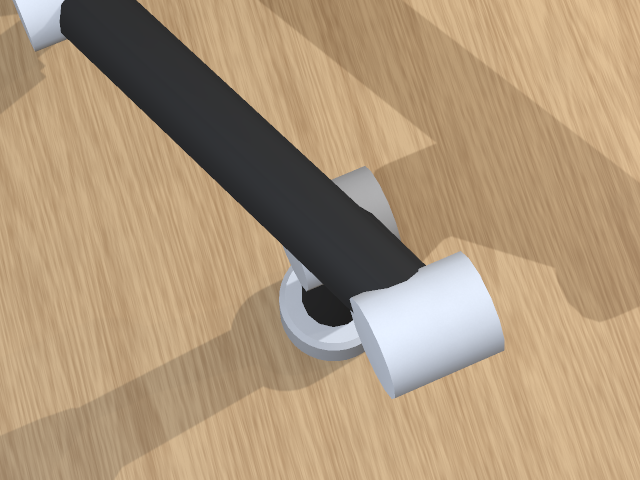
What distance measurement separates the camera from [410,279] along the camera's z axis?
886mm

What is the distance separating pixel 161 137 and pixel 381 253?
1.329ft

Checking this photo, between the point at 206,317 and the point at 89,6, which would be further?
the point at 206,317

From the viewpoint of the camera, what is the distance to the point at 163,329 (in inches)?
47.83

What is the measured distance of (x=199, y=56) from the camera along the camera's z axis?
4.215ft

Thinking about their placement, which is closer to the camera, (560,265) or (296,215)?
(296,215)

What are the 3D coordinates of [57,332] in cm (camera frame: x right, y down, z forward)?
(-18.3, 6.5, 121.4)

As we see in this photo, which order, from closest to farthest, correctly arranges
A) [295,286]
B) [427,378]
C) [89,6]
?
[427,378], [89,6], [295,286]

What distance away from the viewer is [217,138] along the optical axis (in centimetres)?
93.3

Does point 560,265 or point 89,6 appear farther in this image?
point 560,265

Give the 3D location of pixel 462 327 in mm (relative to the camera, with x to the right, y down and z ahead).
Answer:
(71, 44, 872)

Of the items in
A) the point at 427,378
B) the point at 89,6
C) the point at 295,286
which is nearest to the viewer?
the point at 427,378

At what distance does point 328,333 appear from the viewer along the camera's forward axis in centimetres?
117.8

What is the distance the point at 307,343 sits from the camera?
1179mm

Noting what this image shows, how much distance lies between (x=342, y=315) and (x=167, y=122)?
0.839 ft

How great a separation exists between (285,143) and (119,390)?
0.331 metres

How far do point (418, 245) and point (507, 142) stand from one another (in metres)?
0.103

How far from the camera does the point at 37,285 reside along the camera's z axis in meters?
1.225

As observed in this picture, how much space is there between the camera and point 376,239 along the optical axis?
900 millimetres

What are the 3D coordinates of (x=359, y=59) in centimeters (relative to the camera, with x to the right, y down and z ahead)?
(2.9, -13.3, 128.4)

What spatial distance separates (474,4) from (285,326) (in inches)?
11.52

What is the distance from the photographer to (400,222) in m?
1.241

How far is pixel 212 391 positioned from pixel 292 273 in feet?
0.325
